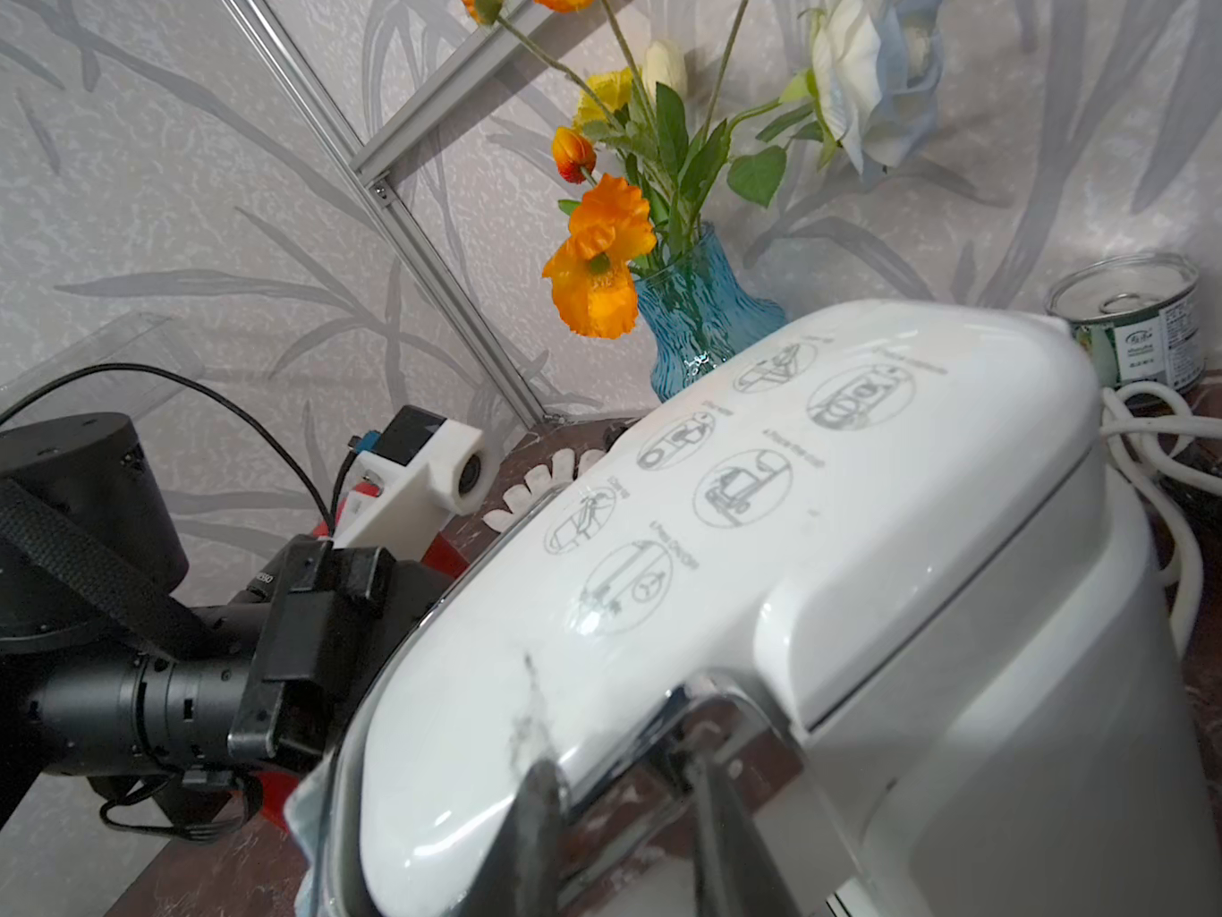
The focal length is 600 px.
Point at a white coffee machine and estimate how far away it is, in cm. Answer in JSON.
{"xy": [842, 583], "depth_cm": 9.9}
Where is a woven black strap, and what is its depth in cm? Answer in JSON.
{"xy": [7, 509], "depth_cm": 18.1}
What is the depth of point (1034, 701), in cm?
11.5
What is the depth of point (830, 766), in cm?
9.6
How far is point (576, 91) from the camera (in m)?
0.550
